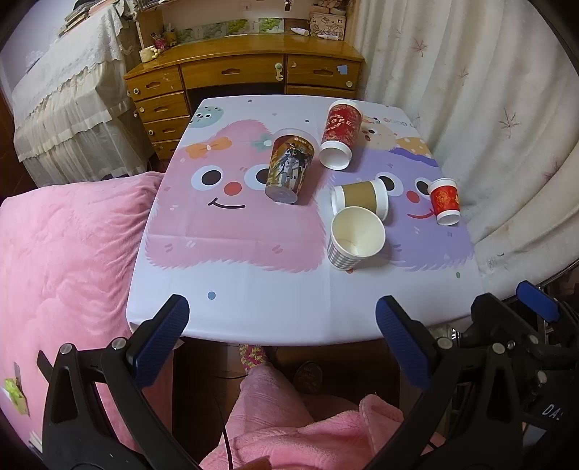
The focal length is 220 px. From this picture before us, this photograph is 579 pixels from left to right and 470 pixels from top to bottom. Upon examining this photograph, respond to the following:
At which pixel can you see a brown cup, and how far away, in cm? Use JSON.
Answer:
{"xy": [362, 197], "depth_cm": 33.7}

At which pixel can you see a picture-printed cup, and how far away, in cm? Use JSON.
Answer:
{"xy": [288, 168], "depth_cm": 35.5}

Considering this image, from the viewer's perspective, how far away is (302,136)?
37.3 centimetres

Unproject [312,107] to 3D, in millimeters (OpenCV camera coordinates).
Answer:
(82, -351, 578)

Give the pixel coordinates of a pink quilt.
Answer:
[65, 253]

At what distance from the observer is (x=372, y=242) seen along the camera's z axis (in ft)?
0.965

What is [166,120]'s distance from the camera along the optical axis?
103.0cm

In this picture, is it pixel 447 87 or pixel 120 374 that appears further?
pixel 447 87

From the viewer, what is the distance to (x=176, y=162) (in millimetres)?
457

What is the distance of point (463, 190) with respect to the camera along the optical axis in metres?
0.403

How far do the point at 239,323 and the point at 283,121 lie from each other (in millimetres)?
481

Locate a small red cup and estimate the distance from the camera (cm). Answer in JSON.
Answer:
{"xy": [444, 201], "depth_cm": 35.1}

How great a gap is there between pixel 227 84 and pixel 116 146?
2.553 ft

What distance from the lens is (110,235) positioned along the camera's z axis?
1.628 feet

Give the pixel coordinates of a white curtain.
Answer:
[489, 109]

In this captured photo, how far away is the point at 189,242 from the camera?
0.357 m

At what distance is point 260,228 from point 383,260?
21.6 cm

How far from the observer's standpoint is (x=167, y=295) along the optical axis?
30.9cm

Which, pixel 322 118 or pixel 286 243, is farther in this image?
pixel 322 118

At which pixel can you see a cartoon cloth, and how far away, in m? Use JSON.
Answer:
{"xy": [232, 282], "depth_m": 0.325}

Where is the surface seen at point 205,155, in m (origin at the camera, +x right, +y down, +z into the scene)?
(-0.179, -0.165, 0.466)

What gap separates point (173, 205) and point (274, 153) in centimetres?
21.7

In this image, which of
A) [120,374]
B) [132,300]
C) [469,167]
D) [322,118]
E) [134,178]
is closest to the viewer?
[120,374]
